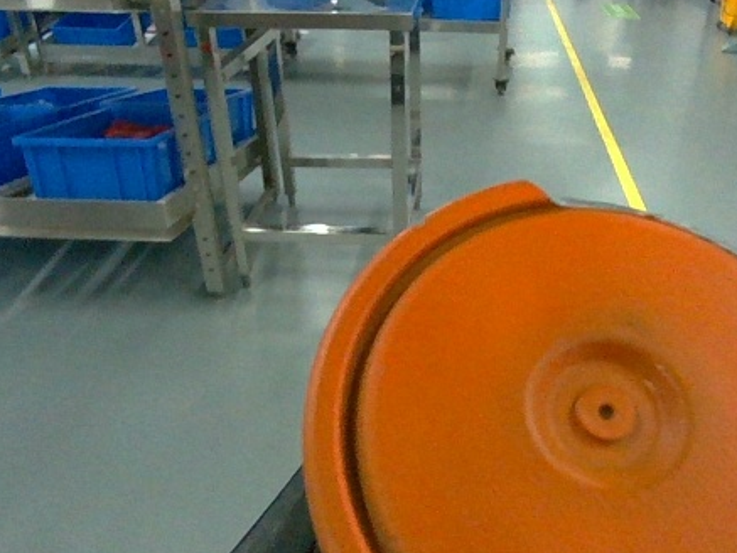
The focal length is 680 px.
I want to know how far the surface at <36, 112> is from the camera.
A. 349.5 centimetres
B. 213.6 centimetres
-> B
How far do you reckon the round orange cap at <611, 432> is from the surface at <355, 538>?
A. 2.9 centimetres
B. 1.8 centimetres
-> A
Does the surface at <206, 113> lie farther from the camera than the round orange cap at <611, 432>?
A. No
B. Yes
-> B
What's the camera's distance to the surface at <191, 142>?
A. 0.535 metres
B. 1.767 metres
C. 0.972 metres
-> B
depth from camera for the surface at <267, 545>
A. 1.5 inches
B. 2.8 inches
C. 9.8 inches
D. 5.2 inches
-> B
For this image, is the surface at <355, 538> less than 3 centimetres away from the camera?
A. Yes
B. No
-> B
